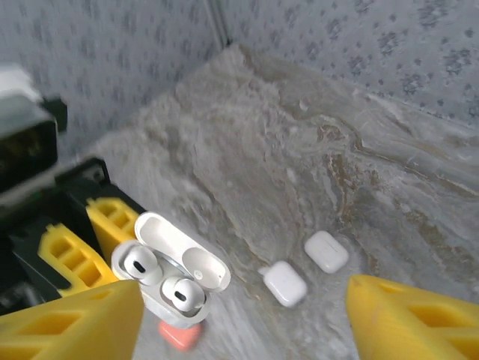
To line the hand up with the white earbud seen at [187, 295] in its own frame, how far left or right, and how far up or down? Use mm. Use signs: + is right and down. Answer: (-27, 42)
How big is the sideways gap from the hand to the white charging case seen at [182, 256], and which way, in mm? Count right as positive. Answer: -32
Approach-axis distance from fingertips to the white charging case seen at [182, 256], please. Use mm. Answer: 54
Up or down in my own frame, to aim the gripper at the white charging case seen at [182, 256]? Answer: down
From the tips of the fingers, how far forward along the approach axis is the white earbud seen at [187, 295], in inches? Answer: 1.5
